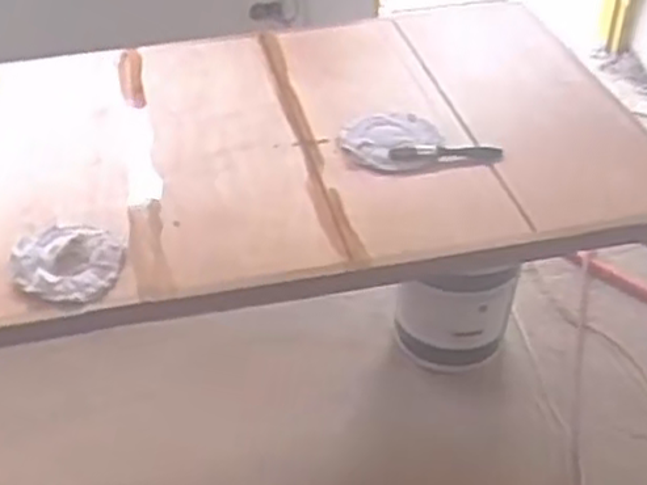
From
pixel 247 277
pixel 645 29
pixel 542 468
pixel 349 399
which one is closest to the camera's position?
pixel 247 277

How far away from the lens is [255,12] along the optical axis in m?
2.326

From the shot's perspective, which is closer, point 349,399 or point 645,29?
point 349,399

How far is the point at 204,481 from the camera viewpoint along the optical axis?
5.386ft

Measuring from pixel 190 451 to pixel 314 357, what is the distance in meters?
0.329

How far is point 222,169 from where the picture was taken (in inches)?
55.77

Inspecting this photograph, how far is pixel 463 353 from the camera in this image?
182.4 centimetres

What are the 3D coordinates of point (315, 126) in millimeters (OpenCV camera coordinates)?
(-15, -214, 1612)

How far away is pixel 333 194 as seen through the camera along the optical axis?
138.2 centimetres

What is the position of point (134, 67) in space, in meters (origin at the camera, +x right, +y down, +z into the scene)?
(-0.362, -0.336, 1.666)

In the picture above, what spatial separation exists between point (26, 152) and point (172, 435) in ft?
1.959

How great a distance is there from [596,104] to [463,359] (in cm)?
62.1

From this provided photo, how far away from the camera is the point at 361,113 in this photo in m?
1.587

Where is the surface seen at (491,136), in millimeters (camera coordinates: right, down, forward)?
(275, -173, 1450)

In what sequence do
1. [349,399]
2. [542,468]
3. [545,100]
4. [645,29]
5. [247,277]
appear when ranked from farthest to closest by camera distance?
[645,29]
[349,399]
[542,468]
[545,100]
[247,277]

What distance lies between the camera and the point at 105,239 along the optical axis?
1.306 meters

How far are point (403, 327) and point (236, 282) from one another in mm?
659

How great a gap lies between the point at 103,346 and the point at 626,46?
1470 mm

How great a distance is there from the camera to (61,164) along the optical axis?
1.446 metres

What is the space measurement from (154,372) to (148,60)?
2.022 feet

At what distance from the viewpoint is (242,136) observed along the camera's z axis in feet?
5.110

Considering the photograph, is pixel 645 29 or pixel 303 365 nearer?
pixel 303 365
